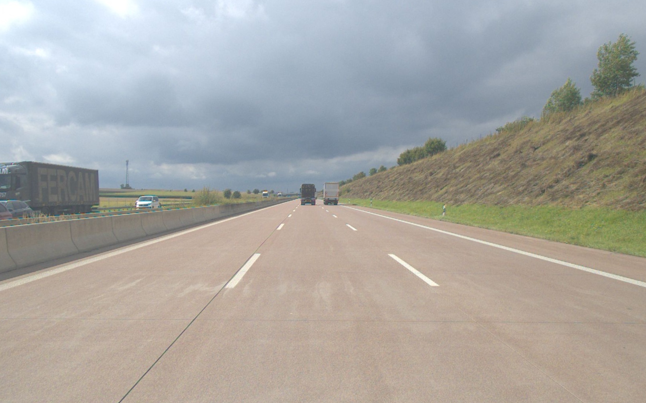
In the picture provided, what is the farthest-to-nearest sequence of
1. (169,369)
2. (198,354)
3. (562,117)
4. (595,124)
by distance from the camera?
1. (562,117)
2. (595,124)
3. (198,354)
4. (169,369)

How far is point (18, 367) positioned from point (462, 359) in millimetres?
4063

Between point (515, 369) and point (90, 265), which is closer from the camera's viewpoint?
point (515, 369)

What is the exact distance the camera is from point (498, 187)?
53.8m

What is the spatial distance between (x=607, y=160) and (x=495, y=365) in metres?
36.1

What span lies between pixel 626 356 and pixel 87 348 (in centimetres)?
532

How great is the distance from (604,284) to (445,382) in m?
7.33

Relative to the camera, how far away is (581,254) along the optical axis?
17308 millimetres

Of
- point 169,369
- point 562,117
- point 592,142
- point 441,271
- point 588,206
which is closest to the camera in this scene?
point 169,369

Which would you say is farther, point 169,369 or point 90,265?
point 90,265

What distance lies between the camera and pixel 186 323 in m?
7.67

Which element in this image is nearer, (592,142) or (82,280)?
(82,280)

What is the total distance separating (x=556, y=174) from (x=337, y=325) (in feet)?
128

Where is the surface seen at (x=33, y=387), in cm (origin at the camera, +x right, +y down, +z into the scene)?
(-230, 141, 508)

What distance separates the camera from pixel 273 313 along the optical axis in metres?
8.41

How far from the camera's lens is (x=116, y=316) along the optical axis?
8.07m

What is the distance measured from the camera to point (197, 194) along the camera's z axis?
47.2 m

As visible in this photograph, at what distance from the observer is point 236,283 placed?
439 inches

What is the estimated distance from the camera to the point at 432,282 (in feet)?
37.9

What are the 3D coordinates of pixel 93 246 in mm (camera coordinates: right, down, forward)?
(-6236, 1181, 17437)

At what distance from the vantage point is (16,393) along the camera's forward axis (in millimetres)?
4955

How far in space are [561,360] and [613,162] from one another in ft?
112

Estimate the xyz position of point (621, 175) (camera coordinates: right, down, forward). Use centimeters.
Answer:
(1555, -127, 3356)
